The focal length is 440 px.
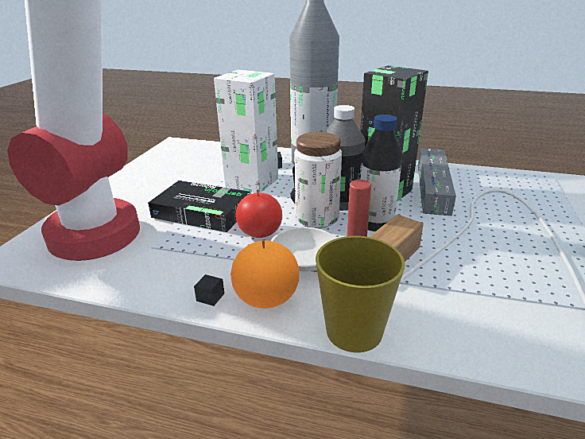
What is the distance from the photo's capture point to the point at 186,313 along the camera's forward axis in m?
0.501

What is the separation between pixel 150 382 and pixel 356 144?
1132mm

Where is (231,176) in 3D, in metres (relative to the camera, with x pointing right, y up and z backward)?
(-0.106, 0.076, -0.762)

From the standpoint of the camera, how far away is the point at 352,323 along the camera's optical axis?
41.9 cm

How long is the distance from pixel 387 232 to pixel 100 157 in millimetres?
384

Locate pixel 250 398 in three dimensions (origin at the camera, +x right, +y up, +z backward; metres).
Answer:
(-0.129, -0.552, -1.347)

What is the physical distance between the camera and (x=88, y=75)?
0.501 metres

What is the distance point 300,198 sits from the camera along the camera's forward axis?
63.4cm

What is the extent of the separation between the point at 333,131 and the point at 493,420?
3.548 ft

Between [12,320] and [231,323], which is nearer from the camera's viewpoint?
[231,323]

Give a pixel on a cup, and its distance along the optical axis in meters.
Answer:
(358,304), 0.402 meters

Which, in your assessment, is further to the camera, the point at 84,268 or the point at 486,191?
the point at 486,191

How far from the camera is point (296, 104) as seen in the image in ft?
2.600

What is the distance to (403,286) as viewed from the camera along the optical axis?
53.6cm

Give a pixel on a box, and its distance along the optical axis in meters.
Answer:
[435,183], 0.696 meters

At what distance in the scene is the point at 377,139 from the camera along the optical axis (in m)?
0.585

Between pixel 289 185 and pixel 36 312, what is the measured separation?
1.415 metres

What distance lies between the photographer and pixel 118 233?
602 mm
